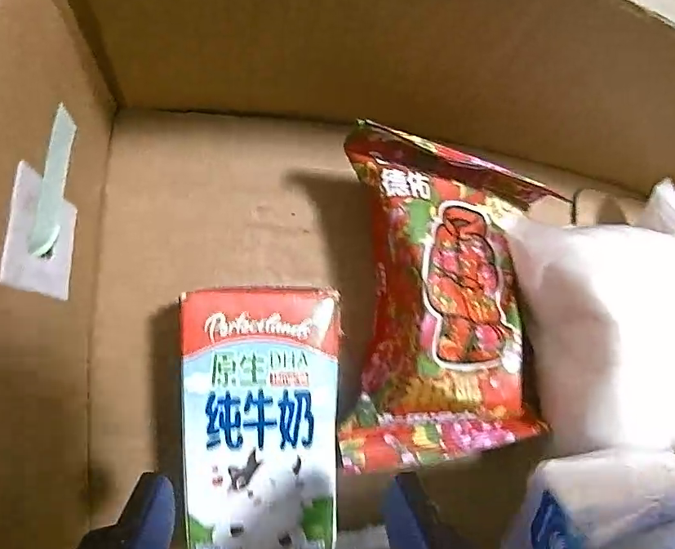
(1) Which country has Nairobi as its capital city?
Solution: Nairobi is the capital city of Kenya.
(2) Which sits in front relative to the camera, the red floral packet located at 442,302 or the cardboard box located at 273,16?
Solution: cardboard box
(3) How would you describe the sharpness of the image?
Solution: Slightly soft and grainy
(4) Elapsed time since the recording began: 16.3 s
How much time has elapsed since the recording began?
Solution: The elapsed time since the recording began is 16.3 seconds.
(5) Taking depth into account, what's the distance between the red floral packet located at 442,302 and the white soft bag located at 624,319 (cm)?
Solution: 6.6
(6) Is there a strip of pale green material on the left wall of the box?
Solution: Yes, a pale green strip is visible on the left wall of the box.
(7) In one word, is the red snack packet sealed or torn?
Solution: Sealed
